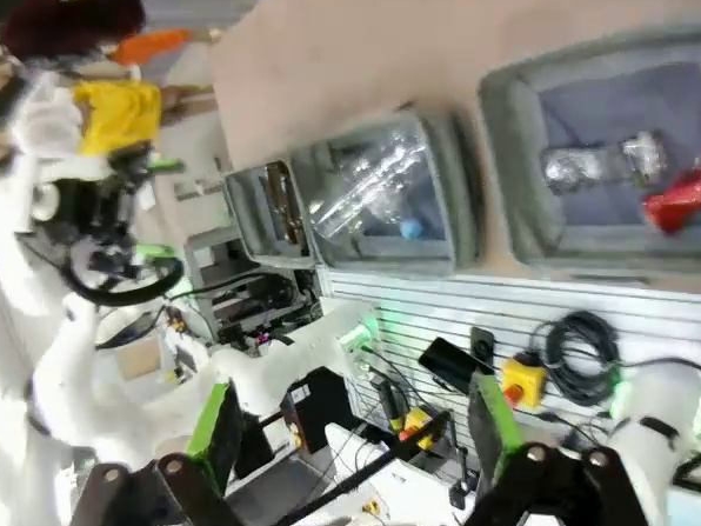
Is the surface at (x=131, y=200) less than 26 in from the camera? Yes.
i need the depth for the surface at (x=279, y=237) 101.4 cm.
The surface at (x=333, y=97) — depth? 71.9 cm.
